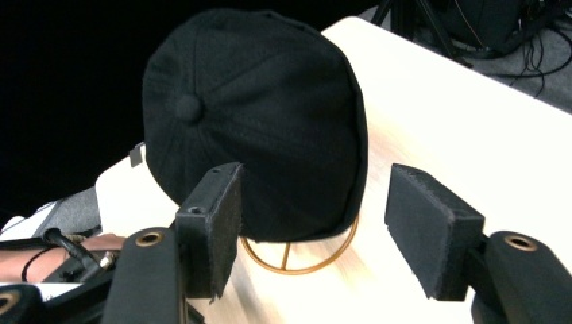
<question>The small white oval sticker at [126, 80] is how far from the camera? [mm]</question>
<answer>I can't answer that: there isn't a small white oval sticker in the photo.</answer>
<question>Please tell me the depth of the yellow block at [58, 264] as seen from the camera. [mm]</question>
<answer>I'd need a view that shows the yellow block, and this one doesn't.</answer>
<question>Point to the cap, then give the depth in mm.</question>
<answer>[256, 127], 170 mm</answer>
